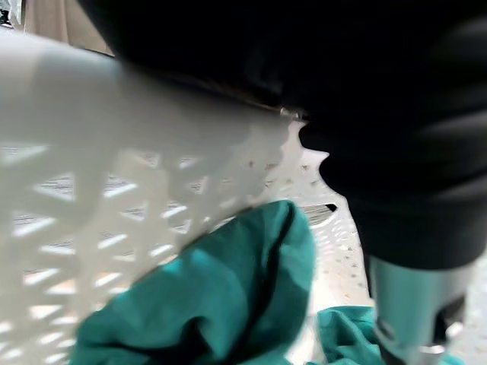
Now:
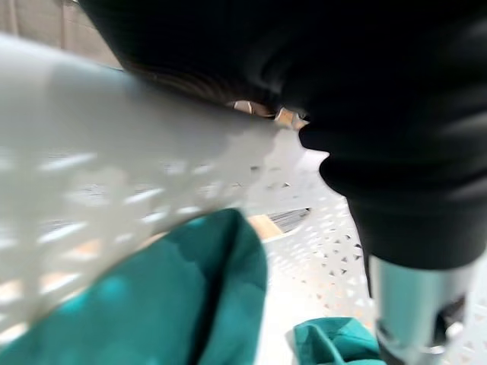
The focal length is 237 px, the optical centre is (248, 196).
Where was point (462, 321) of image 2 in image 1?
on the gripper
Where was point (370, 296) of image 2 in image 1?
on the gripper
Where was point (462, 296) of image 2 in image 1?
on the gripper
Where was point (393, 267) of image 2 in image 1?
on the gripper
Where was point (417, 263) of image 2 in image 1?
on the gripper
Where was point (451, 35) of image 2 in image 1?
on the gripper
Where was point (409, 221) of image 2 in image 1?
on the gripper
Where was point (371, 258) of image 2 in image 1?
on the gripper
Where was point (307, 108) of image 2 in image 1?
on the gripper
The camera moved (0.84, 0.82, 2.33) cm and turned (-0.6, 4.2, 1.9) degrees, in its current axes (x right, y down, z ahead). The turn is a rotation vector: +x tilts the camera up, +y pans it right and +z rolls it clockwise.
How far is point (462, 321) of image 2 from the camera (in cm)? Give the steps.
In image 1: it moves with the camera, so can't triangulate
Depth by eye ≈ 5.8 cm
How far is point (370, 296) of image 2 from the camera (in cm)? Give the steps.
In image 1: it moves with the camera, so can't triangulate
Depth by eye ≈ 7.3 cm
